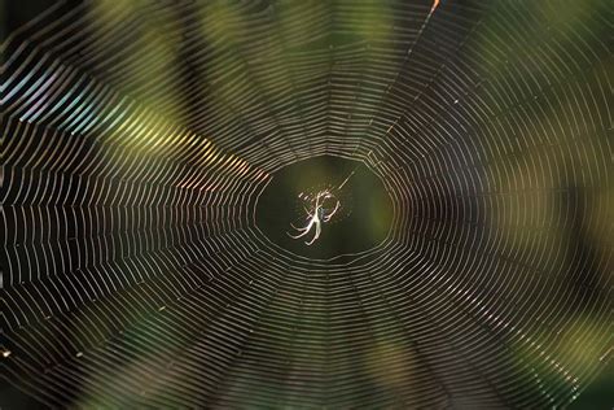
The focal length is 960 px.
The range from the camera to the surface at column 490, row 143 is 29.8cm.
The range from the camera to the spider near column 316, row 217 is 31.3cm.
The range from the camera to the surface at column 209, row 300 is 30.4cm.
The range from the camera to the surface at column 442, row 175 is 30.9cm.
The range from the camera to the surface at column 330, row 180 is 31.3cm.
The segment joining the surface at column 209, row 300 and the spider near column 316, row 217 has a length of 4.4cm.
